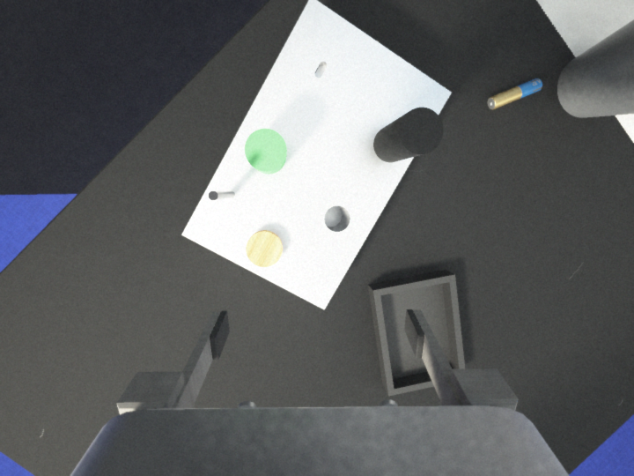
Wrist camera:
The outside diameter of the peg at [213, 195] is 0.5 cm.
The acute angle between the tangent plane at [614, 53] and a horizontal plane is 82°.
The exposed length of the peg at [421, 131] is 5.5 cm.
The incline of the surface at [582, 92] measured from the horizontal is 82°.
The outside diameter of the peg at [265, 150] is 2.5 cm.
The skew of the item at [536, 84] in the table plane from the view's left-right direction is 22°.
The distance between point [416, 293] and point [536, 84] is 20.3 cm.
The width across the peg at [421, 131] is 2.6 cm.
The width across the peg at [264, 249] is 2.6 cm.
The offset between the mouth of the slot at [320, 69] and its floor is 0.8 cm.
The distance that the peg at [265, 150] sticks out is 3.6 cm.
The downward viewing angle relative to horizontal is 80°.
